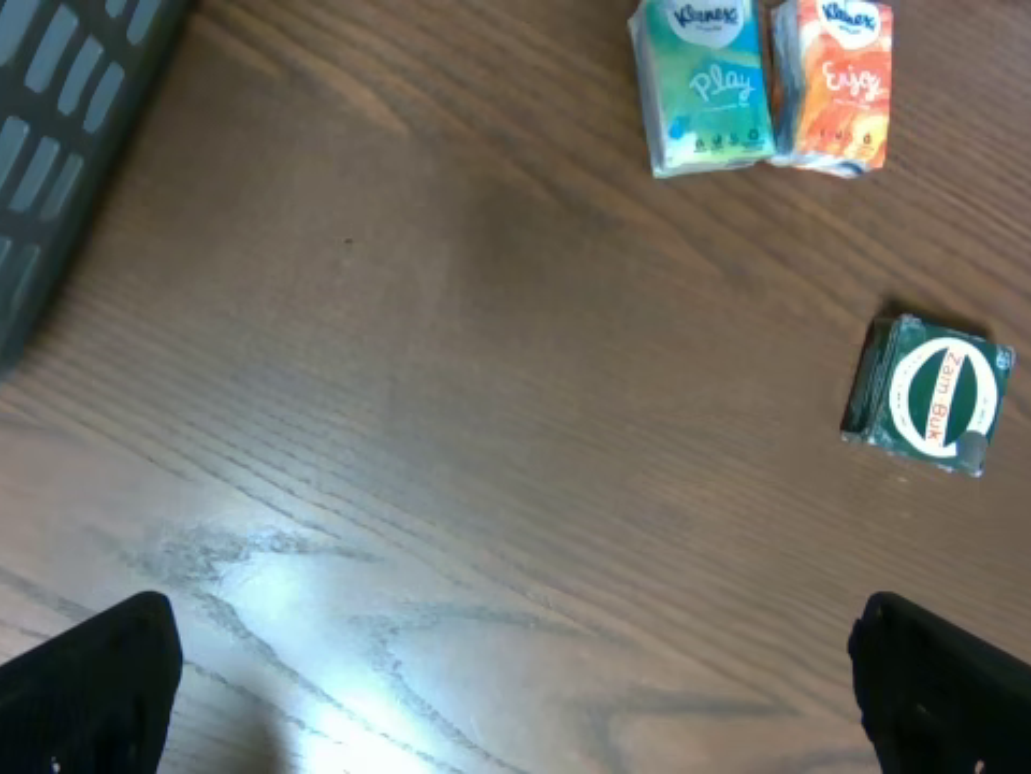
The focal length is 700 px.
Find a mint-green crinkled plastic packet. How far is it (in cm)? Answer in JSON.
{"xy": [699, 41], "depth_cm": 29.9}
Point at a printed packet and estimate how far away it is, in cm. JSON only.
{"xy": [832, 33], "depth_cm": 30.1}
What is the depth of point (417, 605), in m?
0.32
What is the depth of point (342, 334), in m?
0.32
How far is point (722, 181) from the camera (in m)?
0.33
